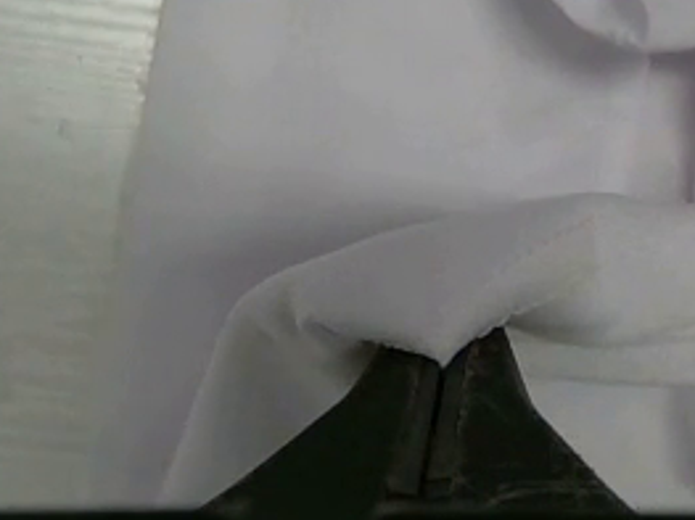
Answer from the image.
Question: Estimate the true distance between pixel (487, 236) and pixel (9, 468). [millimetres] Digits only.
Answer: 126

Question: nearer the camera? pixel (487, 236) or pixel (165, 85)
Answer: pixel (487, 236)

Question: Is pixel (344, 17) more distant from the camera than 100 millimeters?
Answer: Yes.

